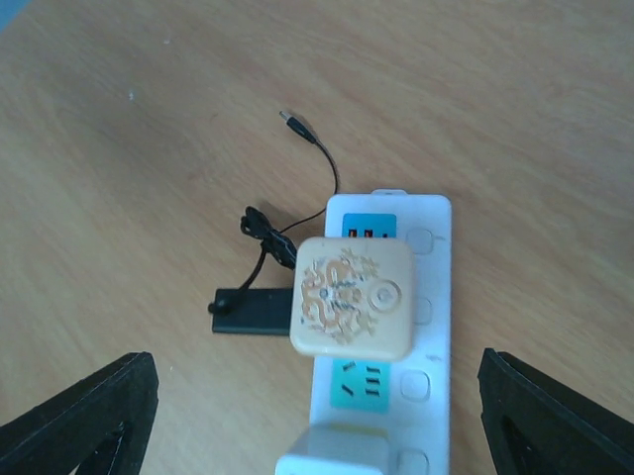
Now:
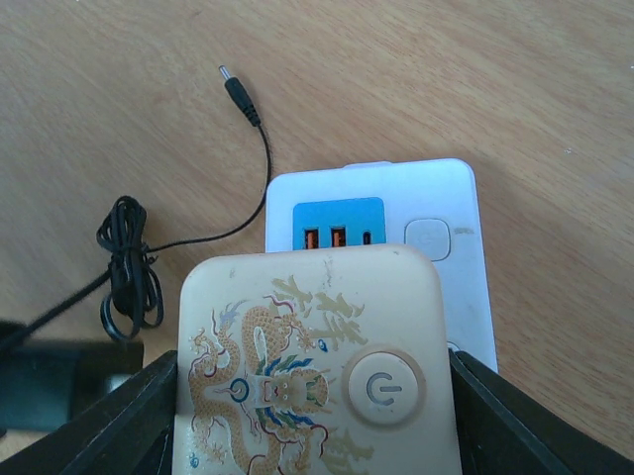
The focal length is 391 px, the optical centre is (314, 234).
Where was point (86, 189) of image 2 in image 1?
[144, 238]
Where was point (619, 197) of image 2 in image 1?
[472, 253]
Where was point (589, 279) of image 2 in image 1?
[451, 303]
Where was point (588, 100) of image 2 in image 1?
[460, 190]
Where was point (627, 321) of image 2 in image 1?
[469, 327]
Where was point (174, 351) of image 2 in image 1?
on the gripper
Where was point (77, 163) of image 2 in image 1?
[137, 220]
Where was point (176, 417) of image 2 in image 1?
on the gripper
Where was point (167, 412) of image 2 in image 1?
on the gripper
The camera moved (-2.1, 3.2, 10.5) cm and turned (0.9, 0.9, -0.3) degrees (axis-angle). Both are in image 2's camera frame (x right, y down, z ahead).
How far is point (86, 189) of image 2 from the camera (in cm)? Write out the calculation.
Match in image 1: (144, 238)
Lens distortion: small
Without the rotation = (144, 238) rotated by (-0.9, -0.9, 0.3) degrees = (137, 243)
Shift in y = 243 - 189 = 54 px
Pixels from centre = 243 - 234 = 9 px
Depth = (focal length · move down - pixels from centre · move ahead) / shift = (391 · 3.2 - 9 · 10.5) / 54 = (1251.2 - 94.5) / 54 = 1156.7 / 54 = 21.4 cm
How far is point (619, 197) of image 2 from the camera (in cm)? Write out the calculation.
Match in image 1: (472, 253)
Lens distortion: small
Without the rotation = (472, 253) rotated by (-0.9, -0.9, 0.3) degrees = (465, 260)
Shift in x = 465 - 619 = -154 px
Pixels from centre = 465 - 314 = 151 px
Depth = (focal length · move right - pixels from centre · move ahead) / shift = (391 · (-2.1) - 151 · 10.5) / (-154) = (-821.1 - 1585.5) / (-154) = -2406.6 / (-154) = 15.6 cm
